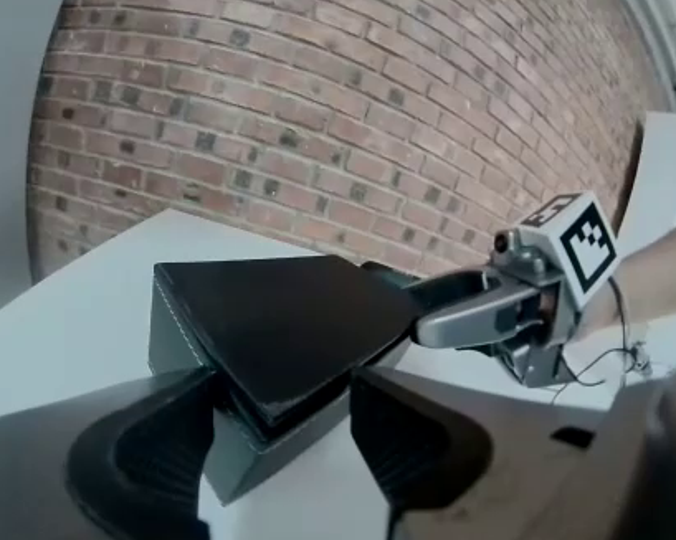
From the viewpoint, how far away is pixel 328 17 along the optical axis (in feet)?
1.256

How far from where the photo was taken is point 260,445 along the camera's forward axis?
0.083 m

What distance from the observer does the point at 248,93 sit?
417 millimetres

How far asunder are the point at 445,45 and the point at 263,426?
30.39 inches

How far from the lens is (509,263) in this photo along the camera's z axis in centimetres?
21.7

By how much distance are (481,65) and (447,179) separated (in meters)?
0.326

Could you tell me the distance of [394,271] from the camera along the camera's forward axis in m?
0.506

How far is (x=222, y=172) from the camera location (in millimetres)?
474

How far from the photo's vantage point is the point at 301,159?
50.9 centimetres

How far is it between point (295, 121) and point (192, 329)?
50.3 cm

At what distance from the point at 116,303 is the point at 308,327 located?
8.60 inches

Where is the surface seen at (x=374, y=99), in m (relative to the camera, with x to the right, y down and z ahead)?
(0.096, -0.374, 0.490)

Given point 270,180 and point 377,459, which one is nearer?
point 377,459

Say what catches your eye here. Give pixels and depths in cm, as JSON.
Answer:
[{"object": "lid", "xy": [285, 314], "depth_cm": 14.3}]

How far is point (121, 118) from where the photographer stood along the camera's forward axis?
1.151 ft

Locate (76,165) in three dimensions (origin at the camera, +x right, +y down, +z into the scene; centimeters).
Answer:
(-60.8, -24.1, 35.4)

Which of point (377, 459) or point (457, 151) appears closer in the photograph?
point (377, 459)

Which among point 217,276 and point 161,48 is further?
point 161,48
